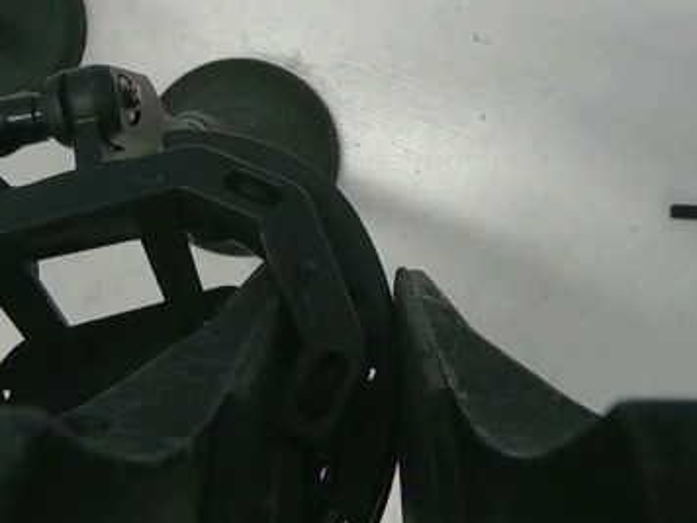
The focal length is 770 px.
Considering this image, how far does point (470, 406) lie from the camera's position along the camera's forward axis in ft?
0.263

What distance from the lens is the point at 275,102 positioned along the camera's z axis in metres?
0.425

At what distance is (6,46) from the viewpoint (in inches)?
17.71

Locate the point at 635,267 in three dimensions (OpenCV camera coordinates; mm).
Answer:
(152, 3, 409)

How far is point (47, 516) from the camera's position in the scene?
0.043 meters

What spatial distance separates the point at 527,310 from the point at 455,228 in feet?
0.193

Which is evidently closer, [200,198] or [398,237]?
[200,198]

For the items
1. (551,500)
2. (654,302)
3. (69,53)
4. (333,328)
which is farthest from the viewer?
(69,53)

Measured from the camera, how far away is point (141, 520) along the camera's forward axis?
52mm

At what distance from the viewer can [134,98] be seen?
0.164 meters

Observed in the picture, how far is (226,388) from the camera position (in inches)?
3.36

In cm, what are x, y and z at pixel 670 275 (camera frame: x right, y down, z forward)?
(17.0, 0.7, 40.6)

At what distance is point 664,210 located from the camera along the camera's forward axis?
404mm

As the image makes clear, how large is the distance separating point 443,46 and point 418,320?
0.335 metres

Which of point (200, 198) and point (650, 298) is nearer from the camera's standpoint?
point (200, 198)

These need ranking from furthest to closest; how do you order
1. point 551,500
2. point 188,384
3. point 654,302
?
point 654,302
point 188,384
point 551,500

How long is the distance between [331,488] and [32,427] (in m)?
0.092

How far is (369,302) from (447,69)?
1.029 feet

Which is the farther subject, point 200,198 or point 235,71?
point 235,71

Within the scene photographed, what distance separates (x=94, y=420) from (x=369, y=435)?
5.9cm

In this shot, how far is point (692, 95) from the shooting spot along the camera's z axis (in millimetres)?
397

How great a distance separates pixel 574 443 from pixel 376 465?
8.8 cm

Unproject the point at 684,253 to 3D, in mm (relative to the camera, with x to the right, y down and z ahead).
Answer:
(177, -5, 404)
